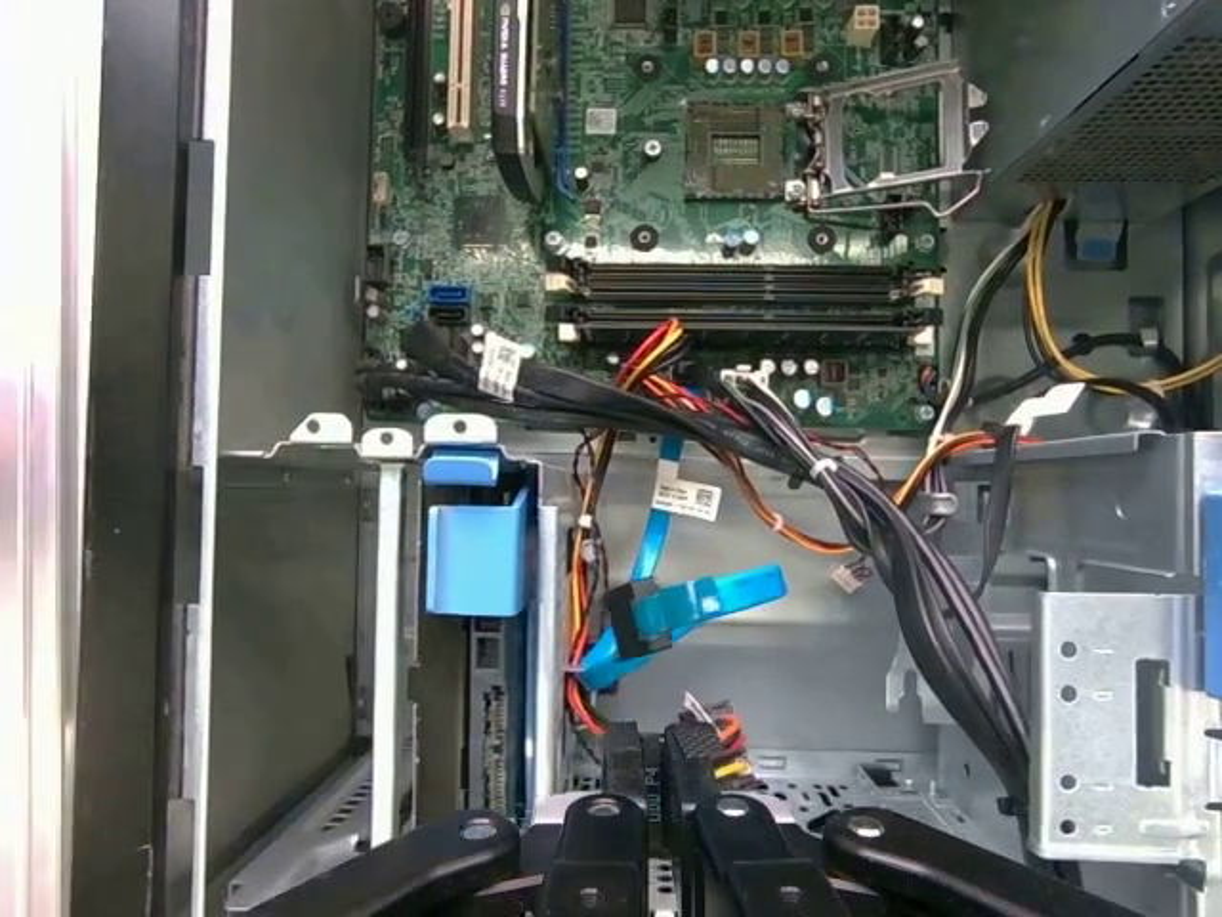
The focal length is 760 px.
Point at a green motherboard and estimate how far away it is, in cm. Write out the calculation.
Pixel: (673, 144)
Edges: (371, 195), (932, 217)
Span in pixels = sqrt((932 - 371)^2 + (217 - 195)^2) = 561 px
Real span: about 23.9 cm
Distance = focal length * real span / span in pixels = 760 * 23.9 / 561 = 32.4 cm
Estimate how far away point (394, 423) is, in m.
0.327
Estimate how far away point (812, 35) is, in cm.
32.2
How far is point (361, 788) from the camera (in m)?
0.259
